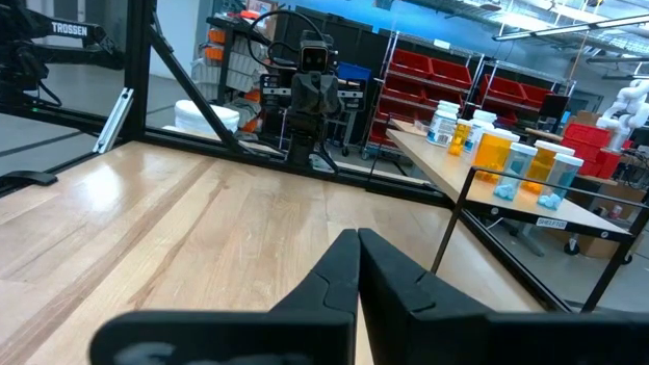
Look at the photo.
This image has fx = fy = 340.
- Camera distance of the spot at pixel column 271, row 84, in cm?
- about 56.5 cm
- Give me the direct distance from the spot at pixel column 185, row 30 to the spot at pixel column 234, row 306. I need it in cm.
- about 481.2 cm
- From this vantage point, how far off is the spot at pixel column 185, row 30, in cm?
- about 432.0 cm
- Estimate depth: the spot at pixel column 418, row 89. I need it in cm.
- about 435.7 cm
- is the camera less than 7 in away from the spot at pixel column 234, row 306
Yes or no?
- no
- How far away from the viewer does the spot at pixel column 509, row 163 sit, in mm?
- about 384 mm
